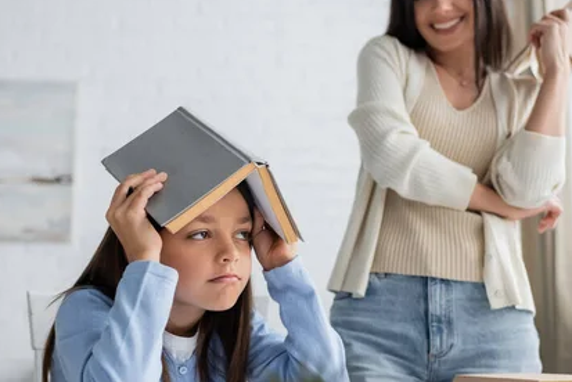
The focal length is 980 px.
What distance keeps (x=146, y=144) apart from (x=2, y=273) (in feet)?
8.08

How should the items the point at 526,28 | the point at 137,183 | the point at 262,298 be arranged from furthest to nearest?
the point at 526,28 → the point at 262,298 → the point at 137,183

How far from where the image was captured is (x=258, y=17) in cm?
385

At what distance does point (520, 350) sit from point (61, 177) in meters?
2.35

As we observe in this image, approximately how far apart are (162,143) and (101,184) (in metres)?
2.45

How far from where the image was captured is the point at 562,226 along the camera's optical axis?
3199mm

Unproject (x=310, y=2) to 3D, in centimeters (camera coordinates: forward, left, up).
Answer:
(389, -10, 75)

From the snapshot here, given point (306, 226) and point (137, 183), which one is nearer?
point (137, 183)

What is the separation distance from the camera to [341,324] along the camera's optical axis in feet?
5.64

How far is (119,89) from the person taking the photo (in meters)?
3.75

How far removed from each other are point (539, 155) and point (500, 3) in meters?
0.33

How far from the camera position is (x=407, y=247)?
5.65 feet

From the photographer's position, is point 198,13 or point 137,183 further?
point 198,13

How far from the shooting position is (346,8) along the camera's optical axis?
3.91 meters

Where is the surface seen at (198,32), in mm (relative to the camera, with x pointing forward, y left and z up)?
(3809, 341, 620)

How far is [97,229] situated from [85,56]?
672mm

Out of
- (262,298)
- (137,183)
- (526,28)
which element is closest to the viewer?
(137,183)

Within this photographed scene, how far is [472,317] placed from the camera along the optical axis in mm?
1676

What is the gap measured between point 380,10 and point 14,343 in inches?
75.5

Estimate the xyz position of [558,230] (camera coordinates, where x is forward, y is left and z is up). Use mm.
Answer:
(3195, -885, -128)

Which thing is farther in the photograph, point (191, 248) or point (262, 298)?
point (262, 298)

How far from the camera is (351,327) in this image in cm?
170

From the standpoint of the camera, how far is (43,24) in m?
3.75
